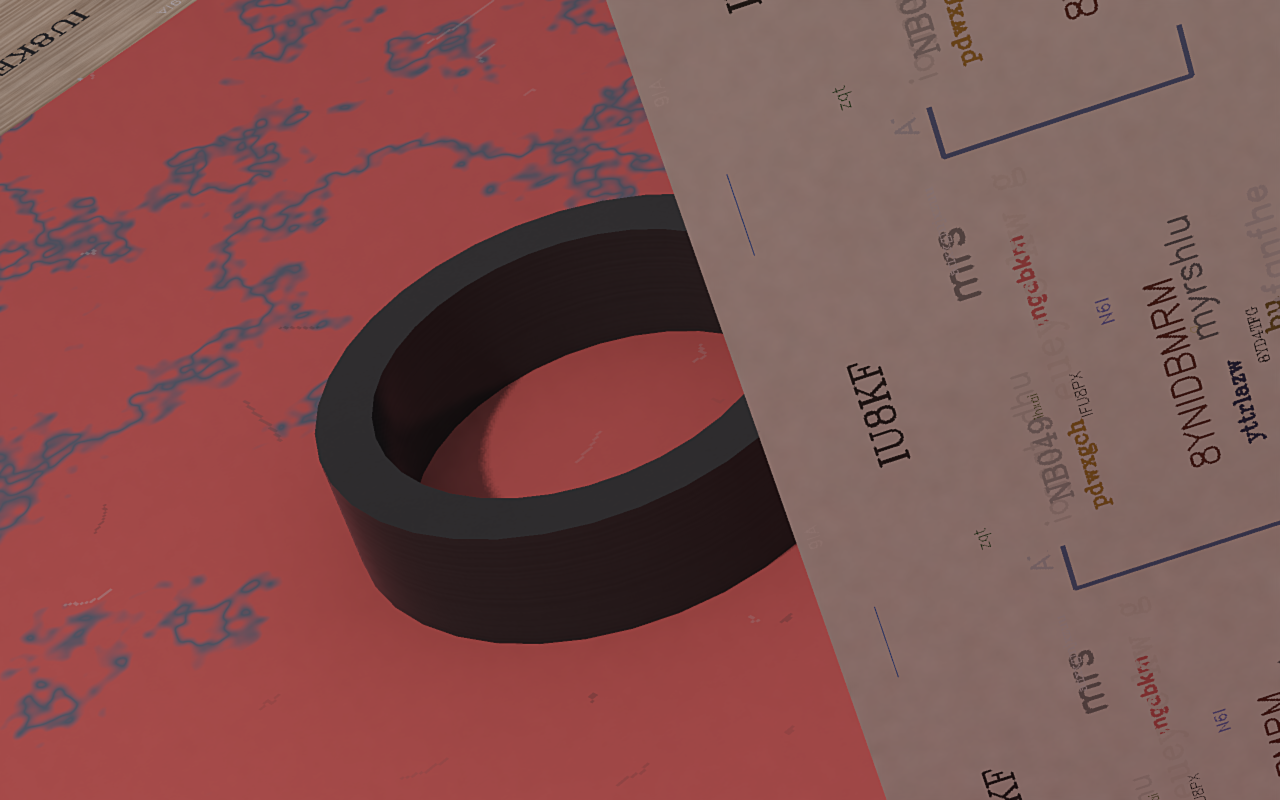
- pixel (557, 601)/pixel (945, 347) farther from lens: Pixel (557, 601).
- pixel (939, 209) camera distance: 394mm.
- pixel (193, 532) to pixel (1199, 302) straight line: 428mm.
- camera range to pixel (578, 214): 810mm.
